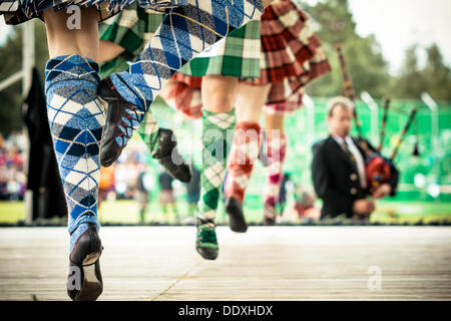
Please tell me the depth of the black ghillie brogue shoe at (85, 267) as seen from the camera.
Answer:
4.1 feet
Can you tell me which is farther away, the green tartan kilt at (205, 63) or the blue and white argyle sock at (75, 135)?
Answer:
the green tartan kilt
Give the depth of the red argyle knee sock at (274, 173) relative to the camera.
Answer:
8.8 feet
